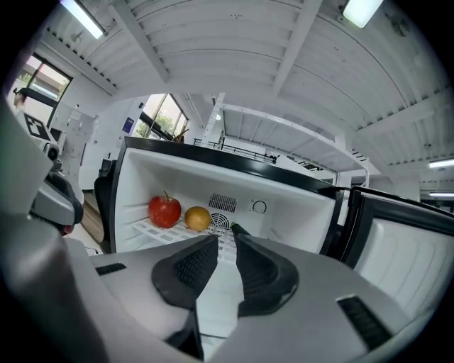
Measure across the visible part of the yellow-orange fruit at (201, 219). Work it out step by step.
Actual size: about 6.7 cm
Edges: (184, 219), (211, 219)
Size in pixels = 211 - 184 = 27 px
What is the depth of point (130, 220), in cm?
17.9
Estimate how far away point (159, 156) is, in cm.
14.5
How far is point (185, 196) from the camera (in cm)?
35.0
